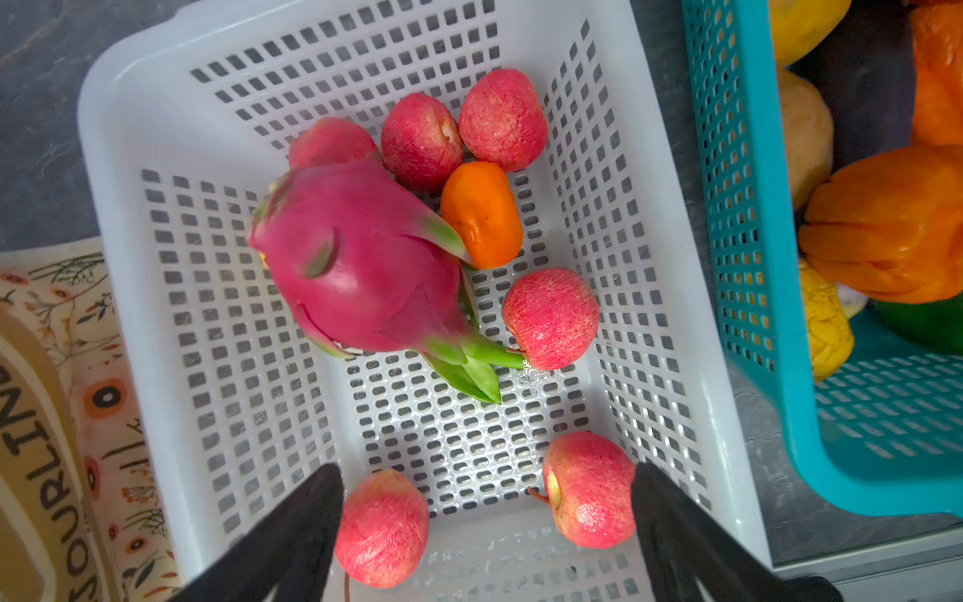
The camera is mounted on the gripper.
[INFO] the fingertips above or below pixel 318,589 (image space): Above.
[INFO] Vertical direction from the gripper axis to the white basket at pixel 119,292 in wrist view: Up.
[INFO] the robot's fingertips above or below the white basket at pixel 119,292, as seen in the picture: Below.
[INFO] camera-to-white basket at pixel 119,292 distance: 163 mm.
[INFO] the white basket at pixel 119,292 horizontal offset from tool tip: Left: 175 mm.
